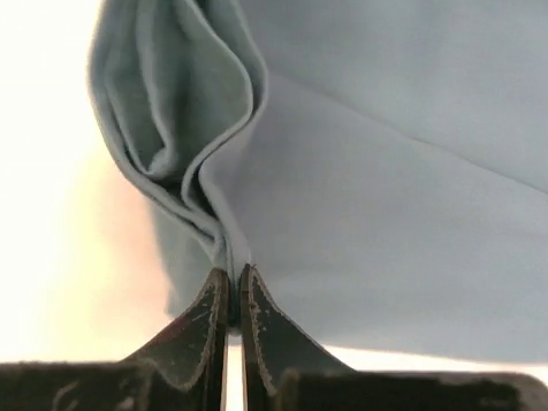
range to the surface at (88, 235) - 7.3 in.
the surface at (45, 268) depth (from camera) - 7.1 in.
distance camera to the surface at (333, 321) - 9.0 in.
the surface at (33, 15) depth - 6.5 in.
